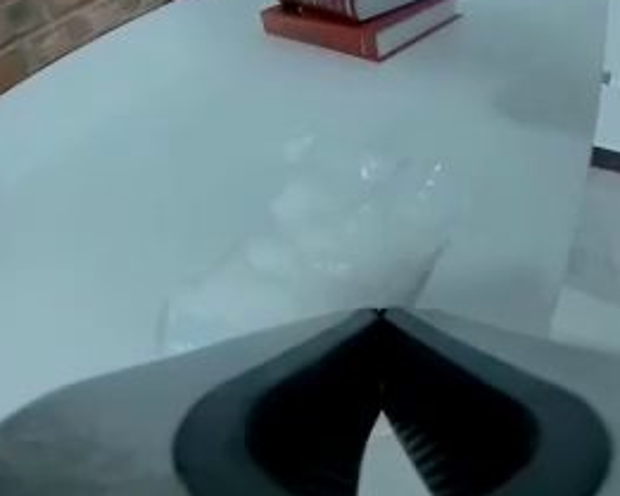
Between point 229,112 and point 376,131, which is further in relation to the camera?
point 229,112

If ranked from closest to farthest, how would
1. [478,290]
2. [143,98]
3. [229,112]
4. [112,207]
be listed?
[478,290]
[112,207]
[229,112]
[143,98]

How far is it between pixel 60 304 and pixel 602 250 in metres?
1.205

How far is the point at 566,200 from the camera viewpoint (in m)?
0.180

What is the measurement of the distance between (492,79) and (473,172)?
4.97 inches

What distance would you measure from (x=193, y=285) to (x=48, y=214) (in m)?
0.201

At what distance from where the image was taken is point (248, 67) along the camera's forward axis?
404mm

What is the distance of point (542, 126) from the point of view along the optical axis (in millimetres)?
218

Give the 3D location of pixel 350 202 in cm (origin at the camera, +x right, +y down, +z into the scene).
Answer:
(2.5, -2.8, 22.8)

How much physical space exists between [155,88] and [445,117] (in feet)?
1.253

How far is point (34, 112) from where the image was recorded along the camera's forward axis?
1.351 ft

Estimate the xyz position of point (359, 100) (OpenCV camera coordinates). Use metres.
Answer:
(0.043, -0.130, 0.298)

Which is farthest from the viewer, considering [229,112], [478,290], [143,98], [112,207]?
[143,98]

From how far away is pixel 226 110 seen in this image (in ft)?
1.139

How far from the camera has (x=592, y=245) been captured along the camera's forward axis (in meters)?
0.901

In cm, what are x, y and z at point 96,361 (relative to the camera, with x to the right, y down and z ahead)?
(-12.4, 7.2, 20.8)

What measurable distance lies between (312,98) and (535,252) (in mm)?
240

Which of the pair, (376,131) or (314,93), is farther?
(314,93)

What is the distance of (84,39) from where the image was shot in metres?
0.456

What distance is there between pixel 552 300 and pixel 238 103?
12.75 inches

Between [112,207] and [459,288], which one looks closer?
[459,288]

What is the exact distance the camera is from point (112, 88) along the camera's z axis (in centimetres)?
46.9

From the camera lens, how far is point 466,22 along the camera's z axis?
13.78 inches
